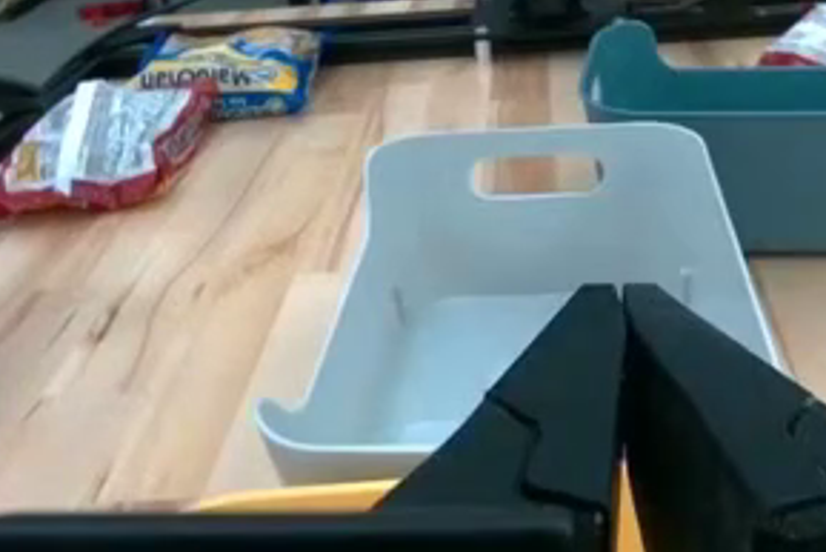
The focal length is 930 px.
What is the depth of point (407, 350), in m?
0.387
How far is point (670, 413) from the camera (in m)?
0.080
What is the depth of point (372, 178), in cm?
38.8
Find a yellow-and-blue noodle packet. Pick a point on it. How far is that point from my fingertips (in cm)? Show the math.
Where the fingertips would meet: pixel (614, 328), depth ≈ 11.0 cm
Yellow-and-blue noodle packet: pixel (255, 61), depth ≈ 66.2 cm
Ahead = object depth − fingertip depth = 66.2 − 11.0 = 55.2 cm
Right of the fingertips ≈ -20.5 cm
Down from the fingertips ≈ -9.4 cm
Straight-line distance = √(ahead² + right² + down²) = √(55.2² + (-20.5)² + (-9.4)²) = 59.6 cm
